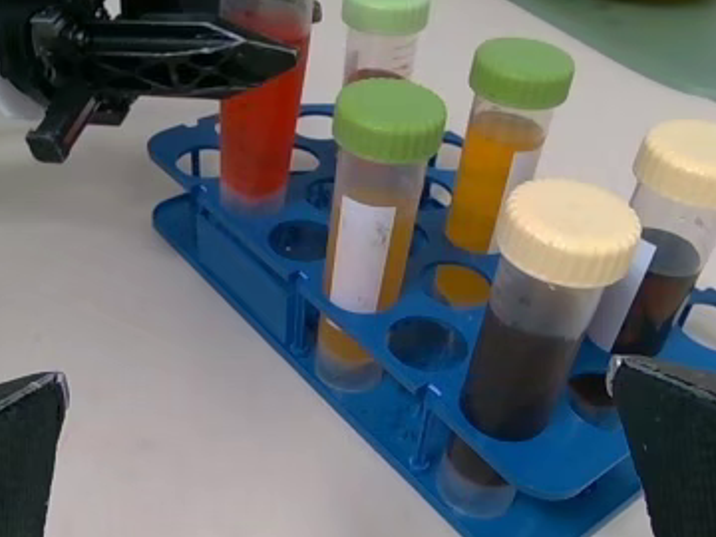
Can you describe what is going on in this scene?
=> Several capped tubes holding orange, dark and reddish liquids stand in a blue rack on a pale surface. A black robotic gripper at the upper left is at a tube of red liquid. Dark gripper fingers also show at the lower left and right edges.
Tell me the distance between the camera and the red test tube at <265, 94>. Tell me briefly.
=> The red test tube at <265, 94> sits about 293 mm away.
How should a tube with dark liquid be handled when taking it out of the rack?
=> Grip gently, lift straight up, keep upright.
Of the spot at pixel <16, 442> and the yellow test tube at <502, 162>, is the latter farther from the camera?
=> yep
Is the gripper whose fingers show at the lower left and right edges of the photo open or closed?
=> It is open, with its two fingers wide apart.
